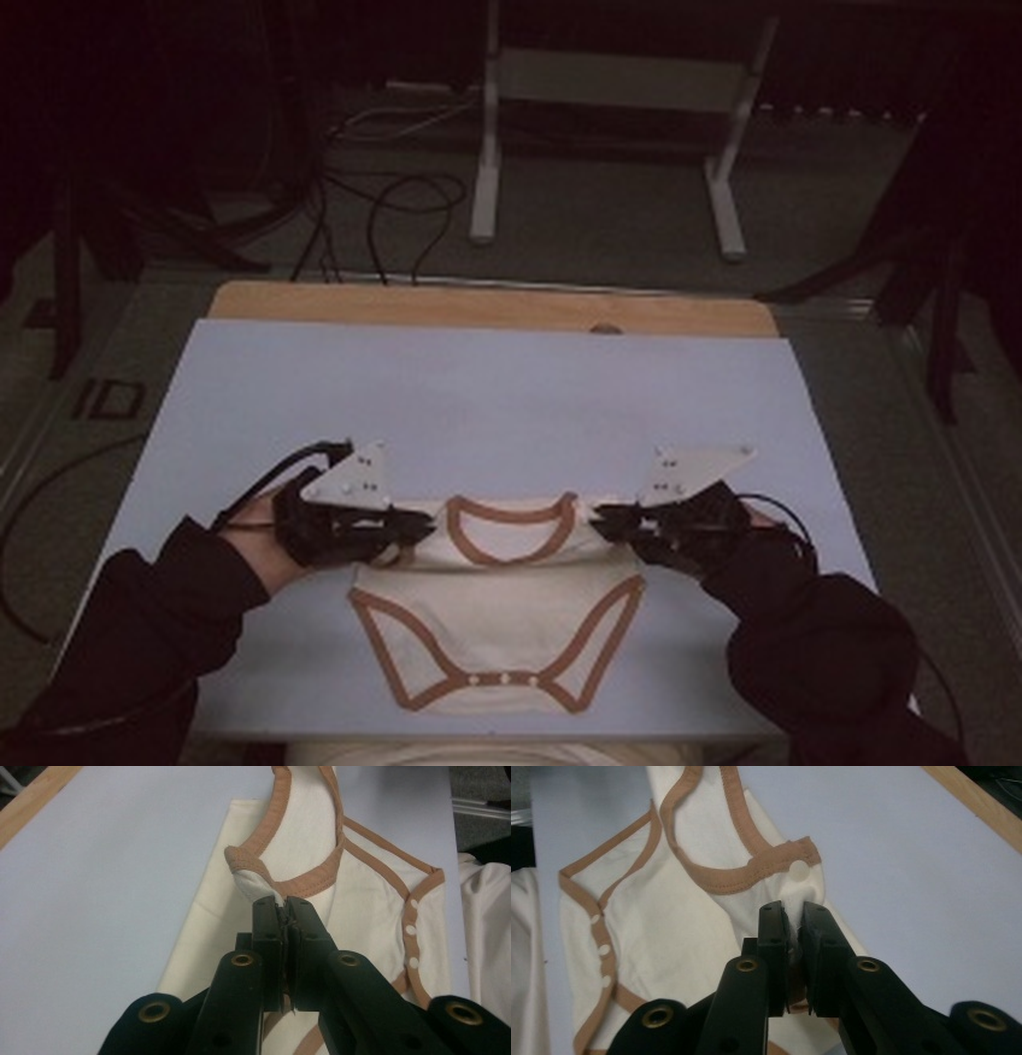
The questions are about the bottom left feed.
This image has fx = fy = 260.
Prompt: Which is more close to camera, the tan-trimmed neckline at (289, 884) or the spot at (496, 858)?
Response: The tan-trimmed neckline at (289, 884)

Prompt: Need depth of the spot at (414, 785) from the camera. I need it in inches.
Response: 12.2 inches

Prompt: Between the spot at (299, 822) and the spot at (240, 785), which is at greater depth?
Response: The spot at (240, 785)

